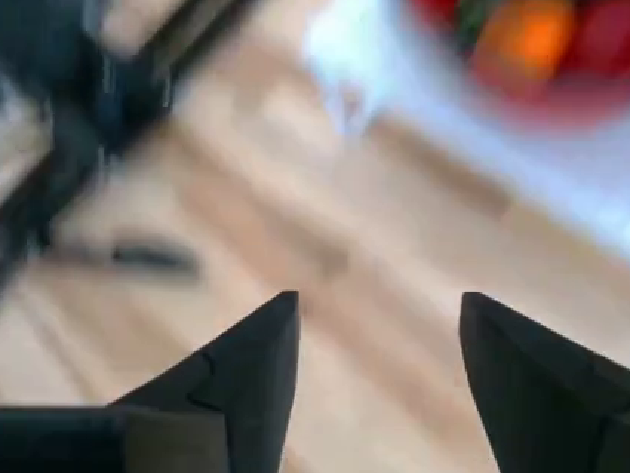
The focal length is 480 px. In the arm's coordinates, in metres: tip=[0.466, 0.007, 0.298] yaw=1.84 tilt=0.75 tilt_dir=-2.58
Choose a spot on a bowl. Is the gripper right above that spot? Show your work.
Bowl: pixel (586, 20)
Going straight down, the gripper lands at: (446, 381)
Gap right in the picture ≈ 0.088 m
Gap up in the picture ≈ 0.158 m
Picture right, in the arm's axes = (cos(yaw), sin(yaw)) = (cos(1.84), sin(1.84)) = (-0.266, 0.964)
Picture up, in the arm's axes = (-sin(yaw), cos(yaw)) = (-0.964, -0.266)
Move = gap right × picture right + gap up × picture up = 0.088 × (-0.266, 0.964) + 0.158 × (-0.964, -0.266) = (-0.176, 0.043) m
Goal = tip + move = (0.466, 0.007) + (-0.176, 0.043) = (0.290, 0.050) m
Distance to move = √((-0.176)² + 0.043²) = 0.181 m
Lined up (within 0.02 m)? 0.181 ≥ 0.02, so no
